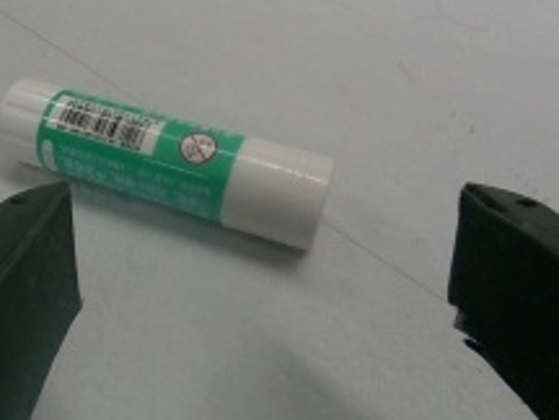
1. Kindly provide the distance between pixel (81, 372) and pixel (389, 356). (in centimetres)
7.7 centimeters
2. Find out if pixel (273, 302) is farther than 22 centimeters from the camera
no
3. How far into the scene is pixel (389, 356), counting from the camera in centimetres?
14.8 centimeters
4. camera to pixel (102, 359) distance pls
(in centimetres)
13.5 centimeters
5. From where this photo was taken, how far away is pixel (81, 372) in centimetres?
13.2 centimeters
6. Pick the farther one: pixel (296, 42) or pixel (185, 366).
pixel (296, 42)
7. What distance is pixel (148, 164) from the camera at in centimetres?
15.0 centimeters
